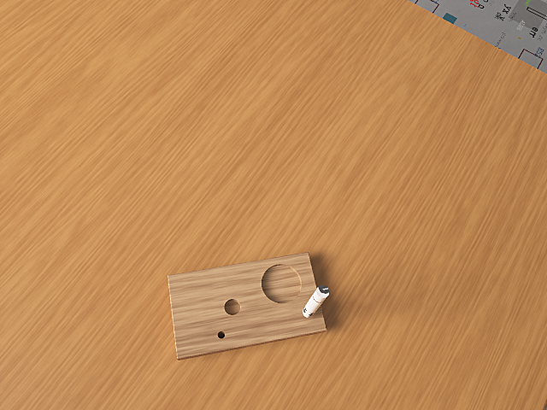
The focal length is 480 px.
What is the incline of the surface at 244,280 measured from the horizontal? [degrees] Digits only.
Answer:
0
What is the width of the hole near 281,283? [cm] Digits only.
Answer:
3
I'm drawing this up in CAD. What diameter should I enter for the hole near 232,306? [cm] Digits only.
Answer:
1
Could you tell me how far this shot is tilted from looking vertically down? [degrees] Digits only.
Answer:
24
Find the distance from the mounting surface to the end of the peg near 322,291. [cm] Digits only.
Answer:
6
